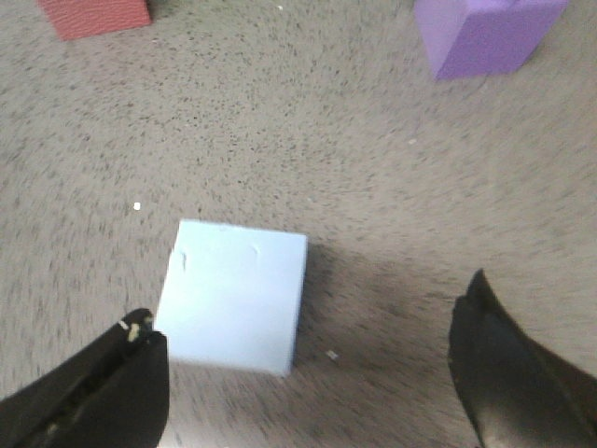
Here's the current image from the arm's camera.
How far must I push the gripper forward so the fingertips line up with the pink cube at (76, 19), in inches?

8.6

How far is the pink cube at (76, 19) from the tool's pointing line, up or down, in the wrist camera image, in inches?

up: 3.3

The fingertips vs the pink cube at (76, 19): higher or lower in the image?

lower

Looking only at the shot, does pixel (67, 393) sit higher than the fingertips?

no

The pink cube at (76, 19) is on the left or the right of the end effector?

left

